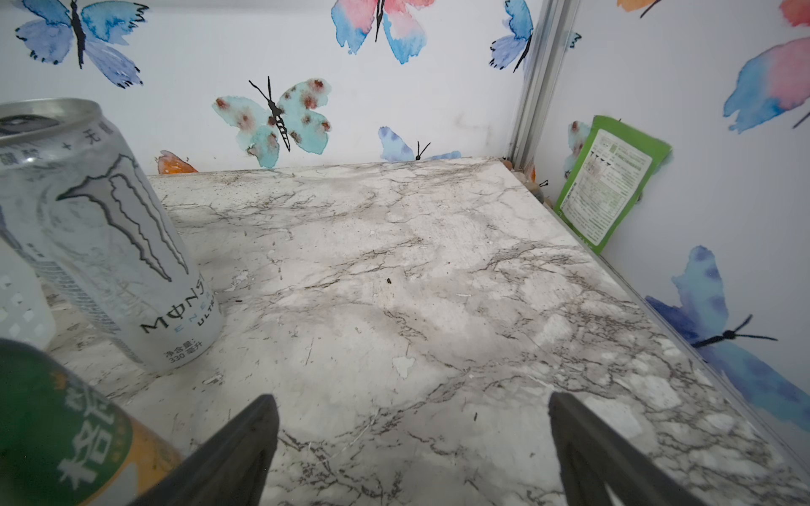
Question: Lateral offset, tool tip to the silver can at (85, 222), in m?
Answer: 0.144 left

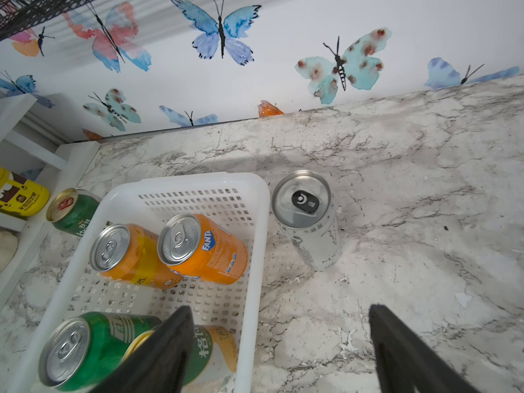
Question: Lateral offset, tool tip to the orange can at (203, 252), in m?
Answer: 0.078 left

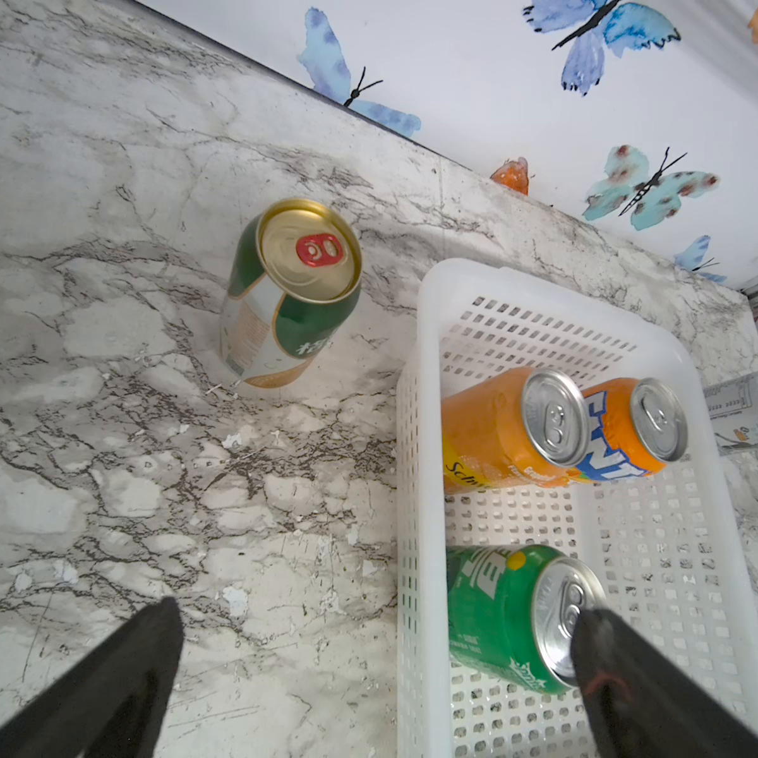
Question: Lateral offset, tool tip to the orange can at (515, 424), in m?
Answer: 0.074 right

